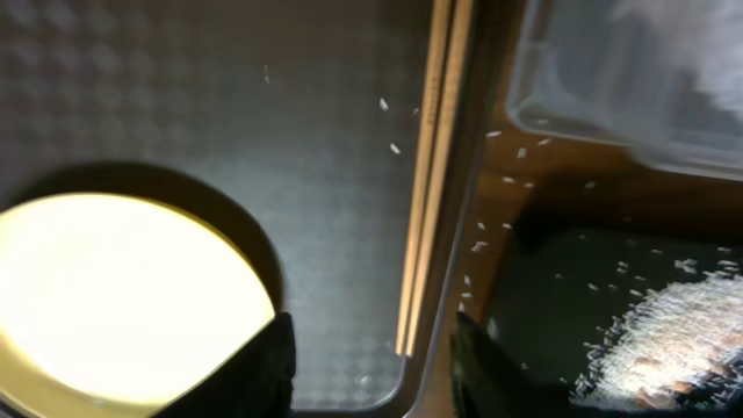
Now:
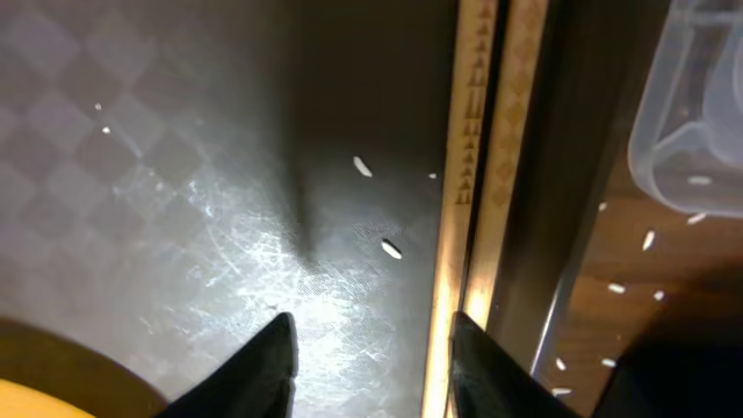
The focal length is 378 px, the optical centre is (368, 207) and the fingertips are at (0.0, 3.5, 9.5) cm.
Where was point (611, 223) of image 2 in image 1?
[497, 143]
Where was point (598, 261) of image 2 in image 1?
[492, 163]
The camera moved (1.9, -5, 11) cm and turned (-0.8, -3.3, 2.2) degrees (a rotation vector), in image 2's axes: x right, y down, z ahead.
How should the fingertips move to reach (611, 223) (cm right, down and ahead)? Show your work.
Match in image 1: (497, 143)
Lens distortion: small
With the camera's turn undone = (497, 143) rotated by (0.8, 3.3, -2.2) degrees = (519, 131)
Parallax in x = 519 - 611 = -92 px
Pixels from centre = 519 - 368 = 151 px
Depth = (focal length · move right - pixels from centre · move ahead) / parallax = (378 · 1.9 - 151 · 11) / (-92) = (718.2 - 1661) / (-92) = -942.8 / (-92) = 10.2 cm
Right of the camera = (x - centre x) · depth / focal length = (611 - 368) · 10.2 / 378 = 6.6 cm
Down from the camera = (y - centre y) · depth / focal length = (223 - 207) · 10.2 / 378 = 0.4 cm
From the fingertips = (right, down, depth) - fingertips = (6.6, 0.4, 10.2) - (0.0, 3.5, 9.5) = (6.6, -3.1, 0.7) cm
Between the fingers? no
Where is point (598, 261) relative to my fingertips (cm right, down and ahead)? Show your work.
Match in image 1: (492, 163)
Lens distortion: small
With the camera's turn undone = (492, 163) rotated by (0.8, 3.3, -2.2) degrees = (515, 151)
Parallax in y = 151 - 261 = -110 px
Pixels from centre = 151 - 207 = -56 px
Depth = (focal length · move down - pixels from centre · move ahead) / parallax = (378 · (-5) - (-56) · 11) / (-110) = (-1890 - (-616)) / (-110) = -1274 / (-110) = 11.6 cm
Right of the camera = (x - centre x) · depth / focal length = (598 - 368) · 11.6 / 378 = 7.1 cm
Down from the camera = (y - centre y) · depth / focal length = (261 - 207) · 11.6 / 378 = 1.7 cm
From the fingertips = (right, down, depth) - fingertips = (7.1, 1.7, 11.6) - (0.0, 3.5, 9.5) = (7.1, -1.8, 2.1) cm
Between the fingers? no
